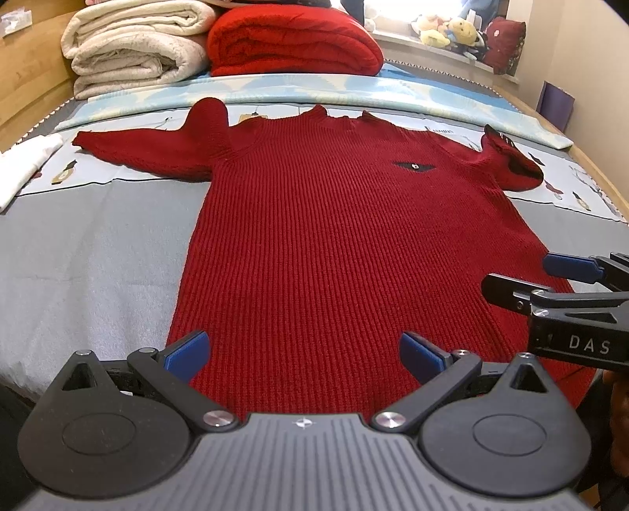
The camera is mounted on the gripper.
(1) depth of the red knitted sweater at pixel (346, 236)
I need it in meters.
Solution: roughly 0.325 meters
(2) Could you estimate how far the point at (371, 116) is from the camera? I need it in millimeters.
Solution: roughly 539 millimeters
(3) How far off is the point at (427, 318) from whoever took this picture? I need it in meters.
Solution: roughly 0.259 meters
